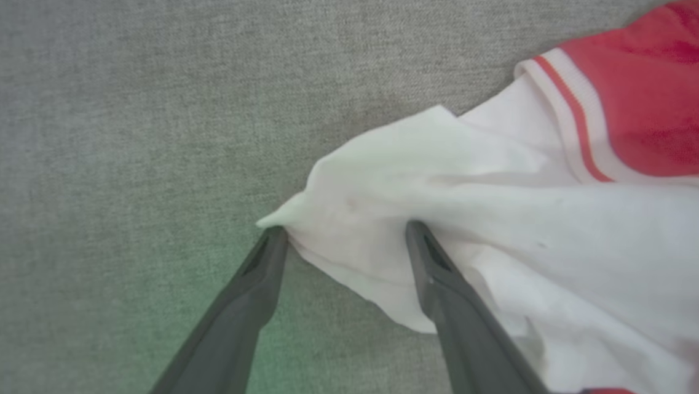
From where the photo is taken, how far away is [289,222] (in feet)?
0.326

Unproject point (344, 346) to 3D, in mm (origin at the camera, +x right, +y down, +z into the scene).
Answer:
(-2, 52, 108)

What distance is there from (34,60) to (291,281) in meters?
0.118

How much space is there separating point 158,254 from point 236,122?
51 mm

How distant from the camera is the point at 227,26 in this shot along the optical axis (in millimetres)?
100

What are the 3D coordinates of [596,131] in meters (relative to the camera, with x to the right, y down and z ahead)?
(0.084, -0.022, 0.099)

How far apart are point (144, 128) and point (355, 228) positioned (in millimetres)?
79

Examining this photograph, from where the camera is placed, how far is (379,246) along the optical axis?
0.328 feet

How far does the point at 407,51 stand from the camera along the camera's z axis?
0.341 ft

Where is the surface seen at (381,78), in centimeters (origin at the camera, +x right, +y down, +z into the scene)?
(1.1, -4.1, 10.4)

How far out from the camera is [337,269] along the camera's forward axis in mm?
104

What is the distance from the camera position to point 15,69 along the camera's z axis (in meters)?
0.098

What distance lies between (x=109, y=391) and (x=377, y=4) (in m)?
0.163

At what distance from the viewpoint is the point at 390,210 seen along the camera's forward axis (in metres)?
0.099

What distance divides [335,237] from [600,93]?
0.335ft

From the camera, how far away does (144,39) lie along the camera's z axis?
9.9cm

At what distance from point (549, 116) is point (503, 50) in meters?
0.029

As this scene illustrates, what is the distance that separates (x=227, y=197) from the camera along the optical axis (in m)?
0.102
